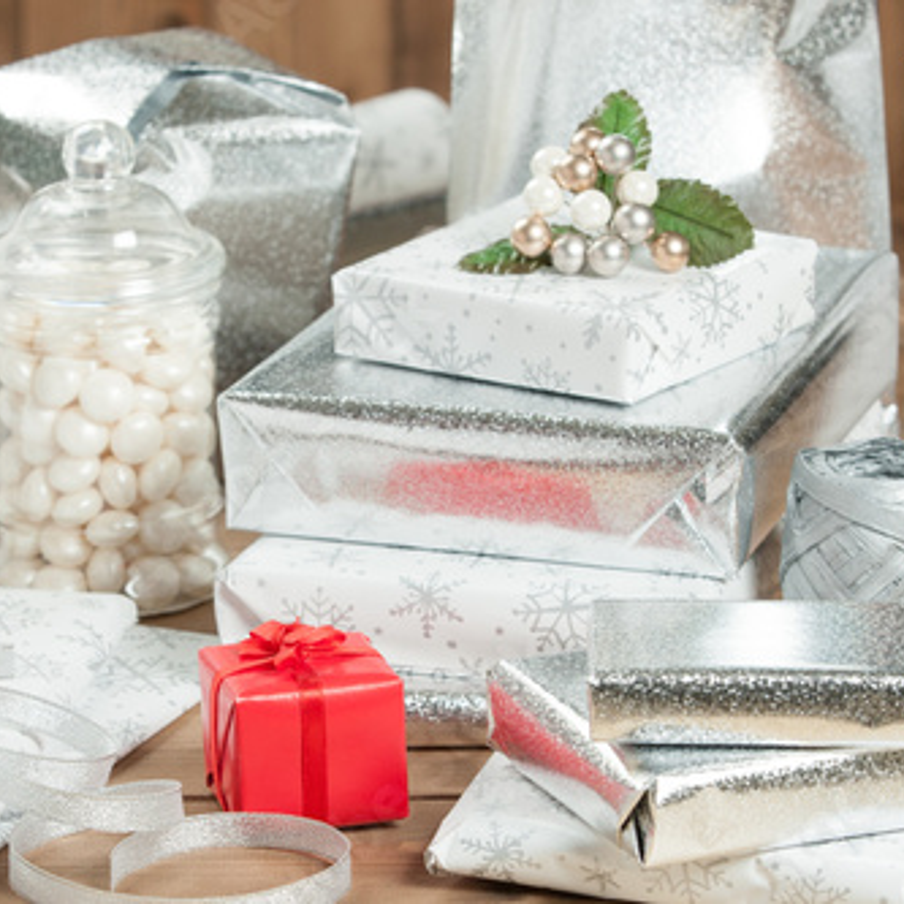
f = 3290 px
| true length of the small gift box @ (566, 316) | 17.6 cm |
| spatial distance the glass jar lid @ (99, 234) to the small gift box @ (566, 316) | 19.4 cm |
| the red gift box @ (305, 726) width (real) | 7.0 cm |
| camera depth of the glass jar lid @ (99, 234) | 127.5 cm |
